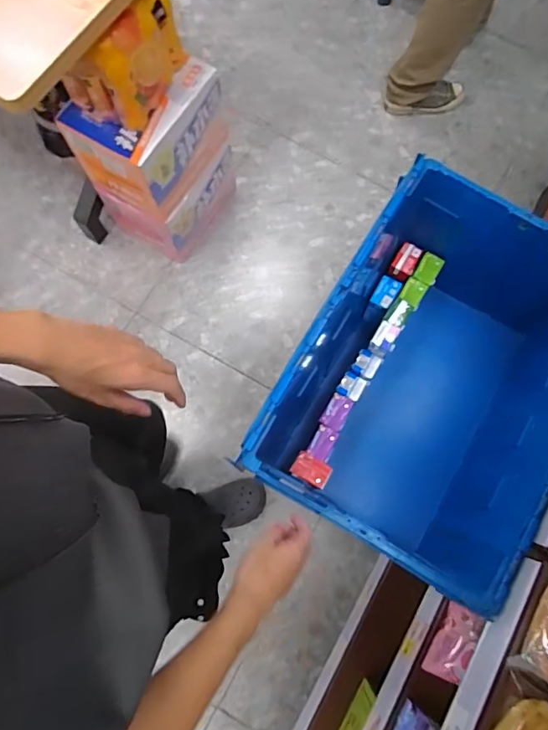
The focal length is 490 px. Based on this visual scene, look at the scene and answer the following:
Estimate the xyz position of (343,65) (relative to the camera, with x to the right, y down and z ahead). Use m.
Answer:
(0.269, -1.130, 1.888)

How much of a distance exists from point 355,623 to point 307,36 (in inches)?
80.78

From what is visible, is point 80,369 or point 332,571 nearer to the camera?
point 80,369

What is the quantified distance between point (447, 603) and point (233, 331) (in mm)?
991

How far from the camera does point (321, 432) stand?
0.870 m

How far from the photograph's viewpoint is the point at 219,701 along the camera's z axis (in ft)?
4.082

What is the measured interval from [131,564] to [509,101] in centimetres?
202.3

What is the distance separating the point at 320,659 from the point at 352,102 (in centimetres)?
183.0

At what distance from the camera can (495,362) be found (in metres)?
0.965

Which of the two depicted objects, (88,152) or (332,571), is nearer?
(88,152)

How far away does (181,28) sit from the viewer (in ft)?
6.422

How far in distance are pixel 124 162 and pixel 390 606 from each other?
1262mm

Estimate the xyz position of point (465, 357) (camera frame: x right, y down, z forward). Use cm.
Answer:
(39.2, -1.5, 98.6)

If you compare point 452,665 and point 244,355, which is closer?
point 452,665

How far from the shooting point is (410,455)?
0.973 m

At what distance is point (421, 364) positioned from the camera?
39.58 inches

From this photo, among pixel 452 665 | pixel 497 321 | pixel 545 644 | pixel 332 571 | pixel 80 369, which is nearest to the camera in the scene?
pixel 80 369

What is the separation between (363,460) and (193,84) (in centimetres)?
101.4

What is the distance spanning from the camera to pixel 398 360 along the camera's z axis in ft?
3.365

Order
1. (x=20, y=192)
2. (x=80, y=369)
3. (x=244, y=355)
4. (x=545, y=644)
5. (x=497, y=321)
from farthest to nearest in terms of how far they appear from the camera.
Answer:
(x=20, y=192) → (x=244, y=355) → (x=497, y=321) → (x=545, y=644) → (x=80, y=369)

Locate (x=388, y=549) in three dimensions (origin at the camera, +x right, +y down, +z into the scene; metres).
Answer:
(0.158, 0.254, 0.657)

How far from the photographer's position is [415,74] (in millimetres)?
1644

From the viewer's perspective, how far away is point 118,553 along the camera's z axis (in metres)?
0.365
